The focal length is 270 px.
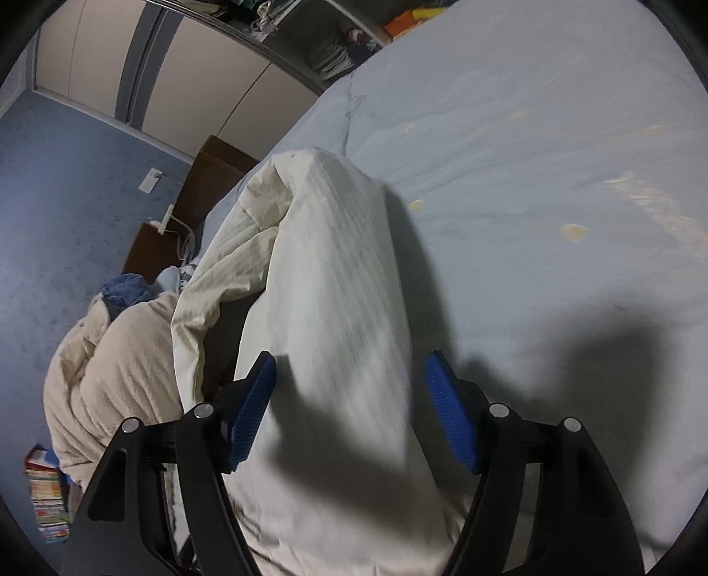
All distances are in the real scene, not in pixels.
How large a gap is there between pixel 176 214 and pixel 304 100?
2.659 ft

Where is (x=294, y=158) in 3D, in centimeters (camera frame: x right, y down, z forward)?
(-4.8, -10.5, 20.1)

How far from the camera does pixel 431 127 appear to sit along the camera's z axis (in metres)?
0.229

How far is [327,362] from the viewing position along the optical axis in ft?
0.375

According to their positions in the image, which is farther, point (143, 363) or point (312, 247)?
point (143, 363)

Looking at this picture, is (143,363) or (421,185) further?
(143,363)

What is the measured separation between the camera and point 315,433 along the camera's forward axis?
101 millimetres

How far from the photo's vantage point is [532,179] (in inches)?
5.51

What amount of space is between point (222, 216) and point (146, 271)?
0.677m

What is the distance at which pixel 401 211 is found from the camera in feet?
0.736

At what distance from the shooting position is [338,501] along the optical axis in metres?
0.086

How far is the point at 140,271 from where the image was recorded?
109.4cm

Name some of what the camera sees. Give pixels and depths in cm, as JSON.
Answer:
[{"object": "hoodie", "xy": [328, 284], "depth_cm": 13.1}]

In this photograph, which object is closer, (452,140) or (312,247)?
(312,247)

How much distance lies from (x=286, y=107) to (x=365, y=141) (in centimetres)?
104.1

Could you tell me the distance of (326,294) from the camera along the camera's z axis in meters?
0.128

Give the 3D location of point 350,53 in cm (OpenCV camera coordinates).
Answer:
(-1.5, -118.2, 100.5)

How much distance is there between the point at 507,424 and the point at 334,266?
104 mm
